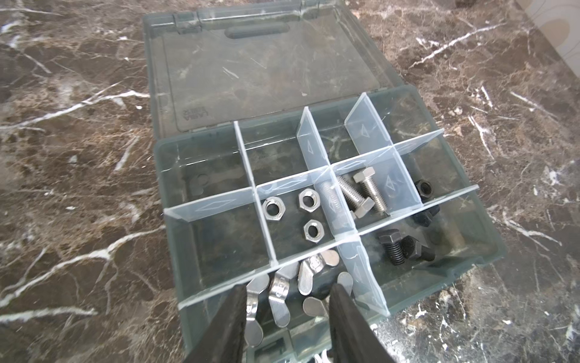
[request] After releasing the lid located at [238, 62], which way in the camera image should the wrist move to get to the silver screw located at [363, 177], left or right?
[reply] Right
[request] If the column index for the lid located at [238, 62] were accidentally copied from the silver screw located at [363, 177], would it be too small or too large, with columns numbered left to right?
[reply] Too large
